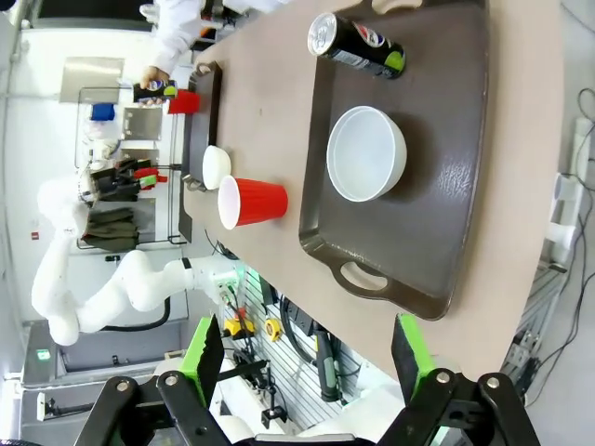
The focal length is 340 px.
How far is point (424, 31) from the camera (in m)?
0.34
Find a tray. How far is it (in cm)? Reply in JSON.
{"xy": [405, 237], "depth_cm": 40.4}
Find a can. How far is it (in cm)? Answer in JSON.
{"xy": [337, 39], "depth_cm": 31.1}
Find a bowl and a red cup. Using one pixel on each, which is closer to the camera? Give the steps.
Bowl: pixel (366, 152), depth: about 43.1 cm
Red cup: pixel (246, 202), depth: about 57.1 cm
Compare the depths: 43.1 < 57.1
Closer: bowl
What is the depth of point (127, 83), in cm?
354.5
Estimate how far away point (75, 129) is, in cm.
337.5
